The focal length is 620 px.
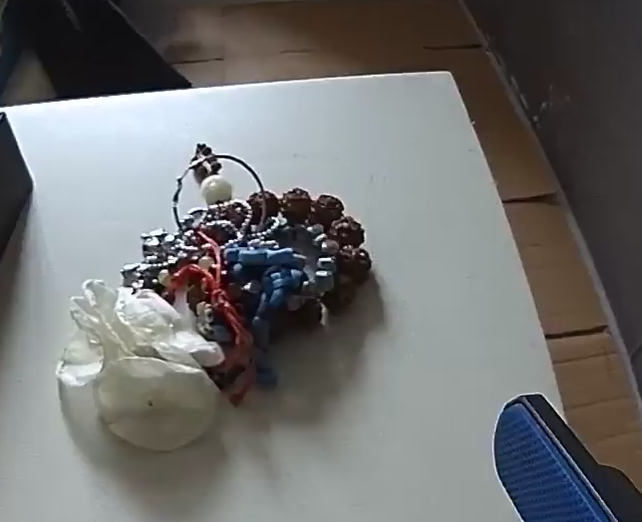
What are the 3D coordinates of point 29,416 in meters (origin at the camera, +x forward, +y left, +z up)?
(0.260, 0.135, -0.076)

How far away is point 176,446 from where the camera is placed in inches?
10.01

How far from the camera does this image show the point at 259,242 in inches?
11.73

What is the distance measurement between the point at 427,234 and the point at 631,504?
10.06 inches

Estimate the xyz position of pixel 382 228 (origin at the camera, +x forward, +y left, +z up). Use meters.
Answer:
(0.332, -0.033, 0.017)

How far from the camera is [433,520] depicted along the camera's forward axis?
0.234m

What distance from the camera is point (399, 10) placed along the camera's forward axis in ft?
4.332

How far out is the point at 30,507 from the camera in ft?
0.758

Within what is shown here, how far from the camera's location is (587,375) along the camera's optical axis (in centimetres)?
75.9

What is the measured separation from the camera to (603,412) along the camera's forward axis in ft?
2.377

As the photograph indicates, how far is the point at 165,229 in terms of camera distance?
33.4cm

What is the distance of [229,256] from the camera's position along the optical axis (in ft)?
0.953

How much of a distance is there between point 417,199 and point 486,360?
0.105m

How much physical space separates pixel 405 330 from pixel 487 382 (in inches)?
1.87

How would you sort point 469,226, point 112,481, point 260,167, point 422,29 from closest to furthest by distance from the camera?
point 112,481 < point 469,226 < point 260,167 < point 422,29

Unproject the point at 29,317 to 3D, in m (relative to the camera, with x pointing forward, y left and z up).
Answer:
(0.296, 0.152, -0.031)

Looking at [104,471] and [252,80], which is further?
[252,80]

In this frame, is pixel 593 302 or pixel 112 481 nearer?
pixel 112 481

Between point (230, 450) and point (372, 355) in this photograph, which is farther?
point (372, 355)

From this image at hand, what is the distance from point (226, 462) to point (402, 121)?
240 mm

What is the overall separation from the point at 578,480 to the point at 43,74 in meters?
0.890

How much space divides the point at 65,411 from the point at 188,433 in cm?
6.1

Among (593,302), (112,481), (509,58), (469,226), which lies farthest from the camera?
(509,58)
